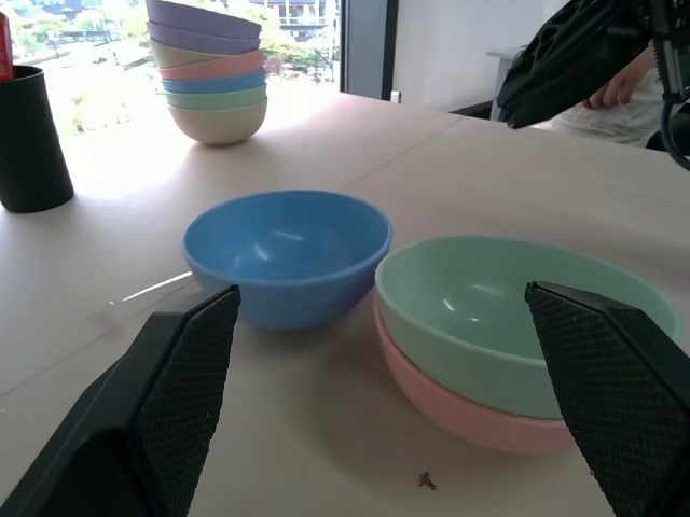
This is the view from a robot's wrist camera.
Find the distance between pixel x=640, y=460 and the camera. Measure in m. Roughly is fine. 0.06 meters
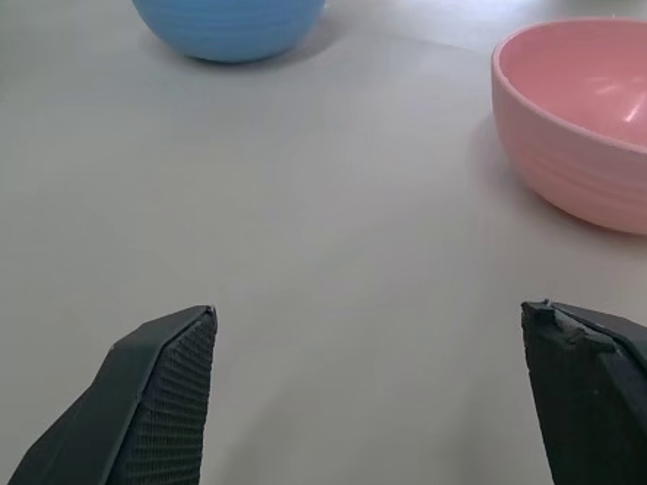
Find the distance between pixel x=322, y=308 and the camera. Measure in m. Roughly is fine. 0.20 meters
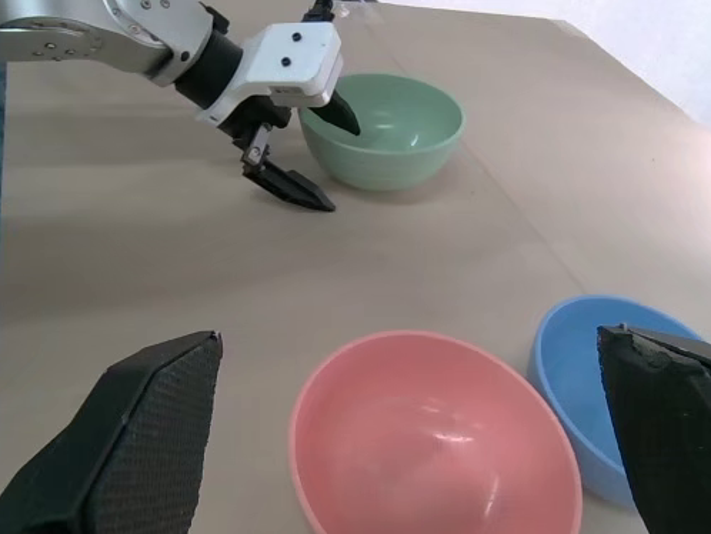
Find the distance between pixel x=384, y=50 and the camera. Measure in m. Roughly is fine. 0.64 meters
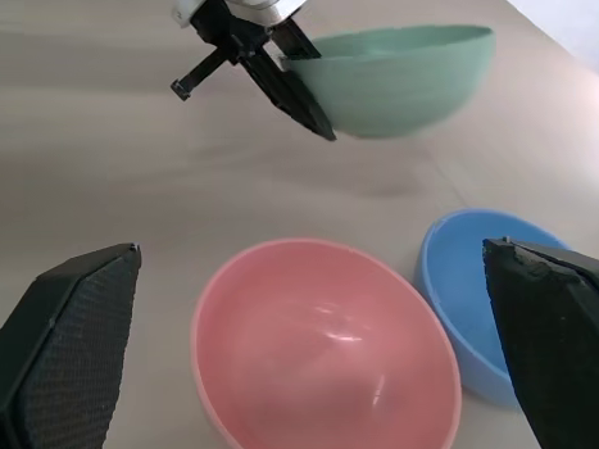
Find the distance between pixel x=313, y=430 and the camera. Measure in m. Roughly is fine. 0.26 meters
